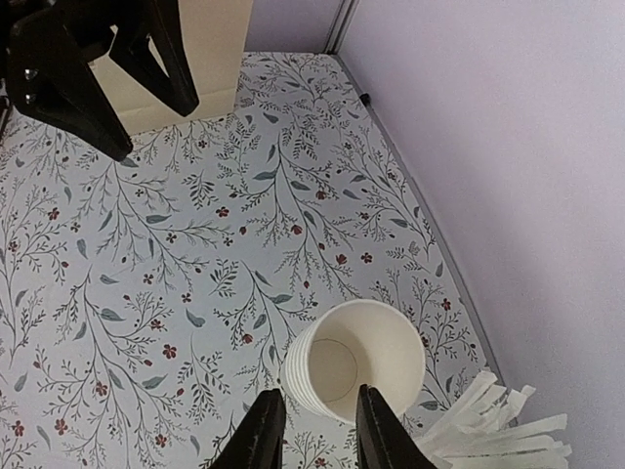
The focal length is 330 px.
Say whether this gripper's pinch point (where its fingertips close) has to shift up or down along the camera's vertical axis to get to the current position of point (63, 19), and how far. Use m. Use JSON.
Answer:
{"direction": "up", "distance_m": 0.149}

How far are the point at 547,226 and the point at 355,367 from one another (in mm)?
308

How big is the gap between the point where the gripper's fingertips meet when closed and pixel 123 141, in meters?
0.130

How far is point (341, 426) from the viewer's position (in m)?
0.352

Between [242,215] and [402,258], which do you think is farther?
[402,258]

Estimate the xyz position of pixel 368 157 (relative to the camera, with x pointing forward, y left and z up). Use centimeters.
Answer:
(57.1, -9.6, 13.1)

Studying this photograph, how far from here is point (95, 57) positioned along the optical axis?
0.149 metres

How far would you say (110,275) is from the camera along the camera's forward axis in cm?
35.8

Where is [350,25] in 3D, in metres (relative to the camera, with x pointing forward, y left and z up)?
(0.675, -0.085, 0.482)

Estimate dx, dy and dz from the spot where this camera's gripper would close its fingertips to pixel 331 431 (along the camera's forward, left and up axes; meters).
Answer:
(0.252, -0.020, -0.183)

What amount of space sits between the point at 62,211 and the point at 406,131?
588 millimetres

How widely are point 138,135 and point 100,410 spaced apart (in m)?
0.398

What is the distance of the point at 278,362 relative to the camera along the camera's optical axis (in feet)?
1.216

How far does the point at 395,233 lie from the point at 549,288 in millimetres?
250

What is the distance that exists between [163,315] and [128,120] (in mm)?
295

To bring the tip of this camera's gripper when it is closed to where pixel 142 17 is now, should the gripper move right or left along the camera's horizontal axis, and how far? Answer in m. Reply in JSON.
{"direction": "left", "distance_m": 0.091}

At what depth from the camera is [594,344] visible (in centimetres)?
30.6

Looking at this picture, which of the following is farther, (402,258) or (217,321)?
(402,258)

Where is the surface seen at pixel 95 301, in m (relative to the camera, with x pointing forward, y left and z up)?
(0.336, 0.263, -0.083)

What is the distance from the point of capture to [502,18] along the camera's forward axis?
1.134 feet

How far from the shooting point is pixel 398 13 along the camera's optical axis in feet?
1.724

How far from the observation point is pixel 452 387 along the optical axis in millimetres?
410

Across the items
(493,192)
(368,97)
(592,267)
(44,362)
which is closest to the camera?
(44,362)

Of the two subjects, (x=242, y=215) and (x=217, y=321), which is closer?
(x=217, y=321)

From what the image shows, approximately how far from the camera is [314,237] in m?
0.464

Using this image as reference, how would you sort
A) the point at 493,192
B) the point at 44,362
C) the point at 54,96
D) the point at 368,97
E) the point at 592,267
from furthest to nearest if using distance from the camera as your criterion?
the point at 368,97
the point at 493,192
the point at 592,267
the point at 44,362
the point at 54,96

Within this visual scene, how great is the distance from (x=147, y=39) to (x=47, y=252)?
0.342 m
